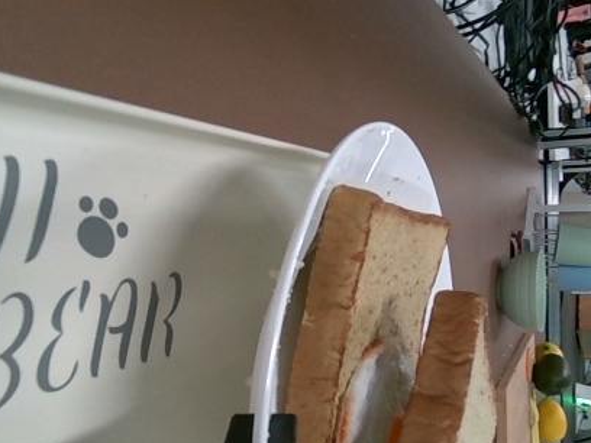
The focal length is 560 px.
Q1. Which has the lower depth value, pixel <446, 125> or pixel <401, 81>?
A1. pixel <401, 81>

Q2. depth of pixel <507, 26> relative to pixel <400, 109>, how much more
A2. approximately 40cm

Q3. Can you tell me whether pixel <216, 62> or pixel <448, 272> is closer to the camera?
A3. pixel <216, 62>

